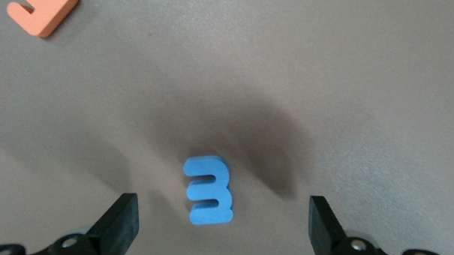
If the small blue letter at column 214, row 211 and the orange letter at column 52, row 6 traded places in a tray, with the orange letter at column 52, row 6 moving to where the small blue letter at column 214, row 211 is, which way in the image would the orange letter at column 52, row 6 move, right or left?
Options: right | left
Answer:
right
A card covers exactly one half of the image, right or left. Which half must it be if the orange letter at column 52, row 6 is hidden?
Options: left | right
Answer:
left
